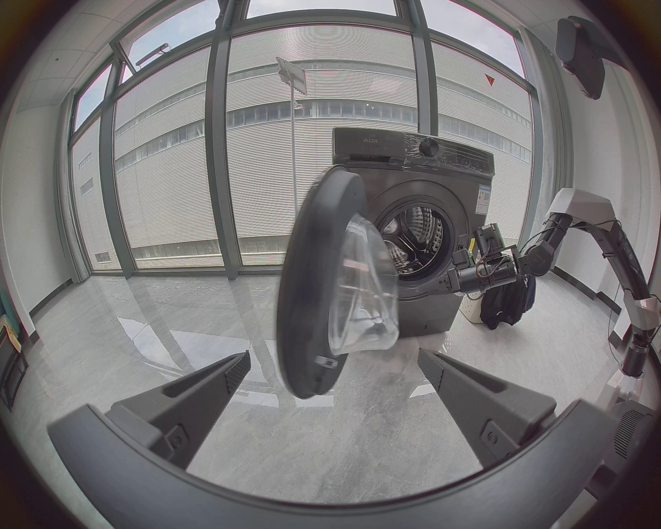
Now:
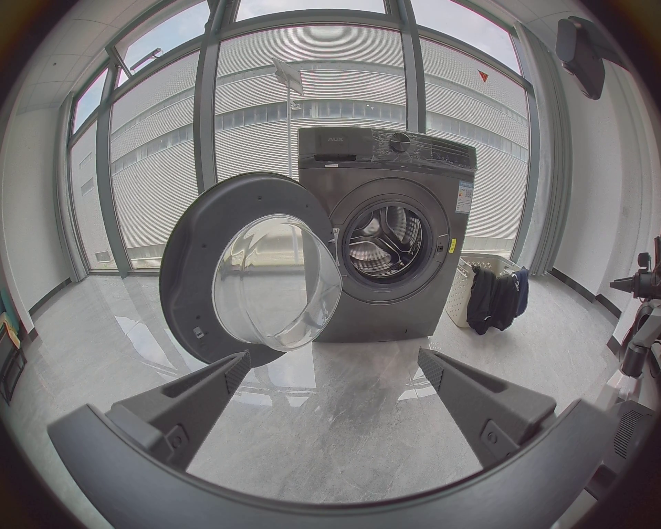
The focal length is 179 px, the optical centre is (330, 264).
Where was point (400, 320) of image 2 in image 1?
[421, 316]
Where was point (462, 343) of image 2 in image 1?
[476, 337]
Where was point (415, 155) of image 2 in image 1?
[442, 160]
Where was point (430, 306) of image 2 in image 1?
[448, 302]
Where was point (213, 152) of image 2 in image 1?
[224, 150]
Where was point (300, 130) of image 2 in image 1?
[335, 130]
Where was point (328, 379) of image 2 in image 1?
[355, 376]
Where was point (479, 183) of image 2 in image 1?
hidden
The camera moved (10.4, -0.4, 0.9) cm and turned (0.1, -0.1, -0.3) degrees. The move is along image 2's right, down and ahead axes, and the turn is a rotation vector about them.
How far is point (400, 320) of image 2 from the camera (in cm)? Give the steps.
Match in image 1: (421, 316)
Lens distortion: too large to triangulate
Estimated depth ≈ 71.5 cm
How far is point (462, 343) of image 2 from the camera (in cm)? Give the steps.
Match in image 1: (476, 337)
Lens distortion: too large to triangulate
Estimated depth ≈ 71.7 cm
